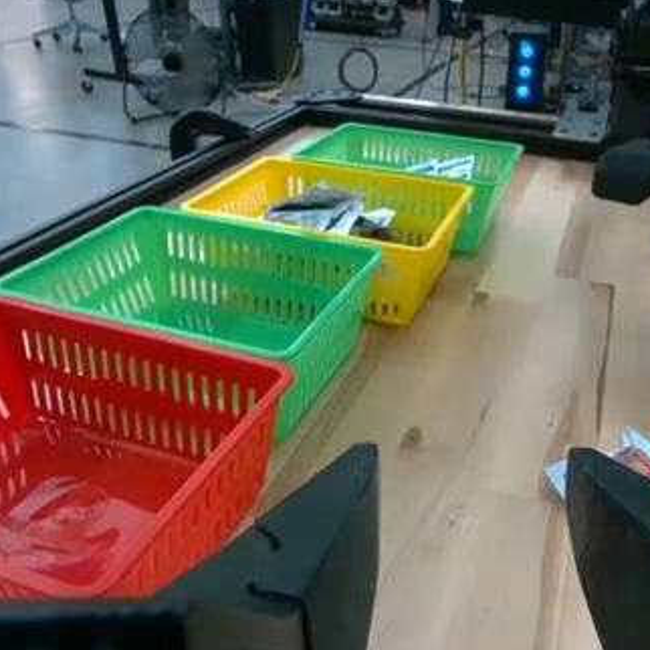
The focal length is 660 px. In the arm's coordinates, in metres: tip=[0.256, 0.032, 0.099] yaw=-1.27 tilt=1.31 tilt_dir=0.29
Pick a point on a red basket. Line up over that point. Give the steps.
Red basket: pixel (21, 461)
Where the gripper would land: below the image
Gap right in the image: about -0.187 m
Gap up in the image: about 0.137 m
Image right, in the arm's axes = (cos(yaw), sin(yaw)) = (cos(-1.27), sin(-1.27)) = (0.296, -0.955)
Image up, in the arm's axes = (-sin(yaw), cos(yaw)) = (0.955, 0.296)
Move = gap right * image right + gap up * image up = -0.187 * (0.296, -0.955) + 0.137 * (0.955, 0.296) = (0.075, 0.219) m
Target = tip + move = (0.256, 0.032) + (0.075, 0.219) = (0.331, 0.251) m
Length of the move = sqrt(0.075^2 + 0.219^2) = 0.231 m
Lined up already (within 0.02 m)? 0.231 >= 0.02, so no
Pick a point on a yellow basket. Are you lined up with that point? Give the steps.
Yellow basket: pixel (428, 200)
Where the gripper would land: below the image
Gap right in the image: about -0.001 m
Gap up in the image: about 0.381 m
Image right, in the arm's axes = (cos(yaw), sin(yaw)) = (cos(-1.27), sin(-1.27)) = (0.296, -0.955)
Image up, in the arm's axes = (-sin(yaw), cos(yaw)) = (0.955, 0.296)
Move = gap right * image right + gap up * image up = -0.001 * (0.296, -0.955) + 0.381 * (0.955, 0.296) = (0.364, 0.114) m
Target = tip + move = (0.256, 0.032) + (0.364, 0.114) = (0.620, 0.146) m
Length of the move = sqrt(0.364^2 + 0.114^2) = 0.381 m
Lined up (within 0.02 m)? 0.381 >= 0.02, so no
